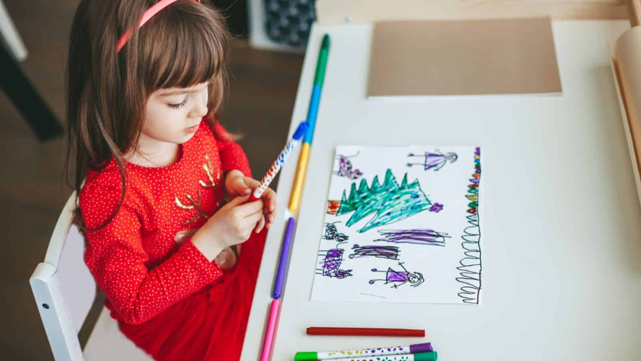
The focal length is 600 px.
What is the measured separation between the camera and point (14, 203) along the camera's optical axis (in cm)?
196

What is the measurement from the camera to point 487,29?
107 cm

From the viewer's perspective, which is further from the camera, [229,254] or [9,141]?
[9,141]

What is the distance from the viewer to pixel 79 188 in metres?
0.89

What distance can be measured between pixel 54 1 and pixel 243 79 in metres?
1.09

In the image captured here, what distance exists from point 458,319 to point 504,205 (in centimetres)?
19

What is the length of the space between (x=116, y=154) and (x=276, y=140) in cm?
123

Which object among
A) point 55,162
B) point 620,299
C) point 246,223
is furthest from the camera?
point 55,162

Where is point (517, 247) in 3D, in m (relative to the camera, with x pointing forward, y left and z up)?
(0.79, -0.26, -0.09)

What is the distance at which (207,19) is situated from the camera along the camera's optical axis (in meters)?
0.78

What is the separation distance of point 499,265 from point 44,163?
176cm

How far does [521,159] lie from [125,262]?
1.94ft

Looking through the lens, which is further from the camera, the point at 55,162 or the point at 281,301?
the point at 55,162

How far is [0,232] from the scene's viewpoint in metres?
1.88

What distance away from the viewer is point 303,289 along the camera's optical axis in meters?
0.79

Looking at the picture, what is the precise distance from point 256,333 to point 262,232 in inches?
13.1

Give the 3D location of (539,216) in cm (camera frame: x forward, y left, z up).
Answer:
(82, -30, -5)

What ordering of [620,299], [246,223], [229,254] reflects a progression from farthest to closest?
[229,254], [246,223], [620,299]

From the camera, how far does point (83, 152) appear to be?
33.2 inches

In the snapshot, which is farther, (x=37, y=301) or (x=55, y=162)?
(x=55, y=162)

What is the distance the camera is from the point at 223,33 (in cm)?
82

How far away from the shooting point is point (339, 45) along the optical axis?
1118 mm

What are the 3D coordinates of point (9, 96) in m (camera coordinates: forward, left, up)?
(2.04, 1.05, 0.28)
